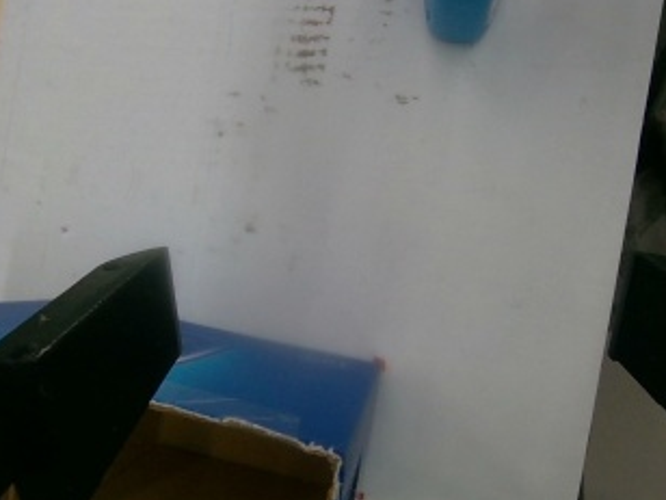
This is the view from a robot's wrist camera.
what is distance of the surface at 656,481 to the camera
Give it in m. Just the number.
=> 0.907
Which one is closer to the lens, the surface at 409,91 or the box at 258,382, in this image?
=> box at 258,382
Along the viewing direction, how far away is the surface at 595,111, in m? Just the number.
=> 0.314
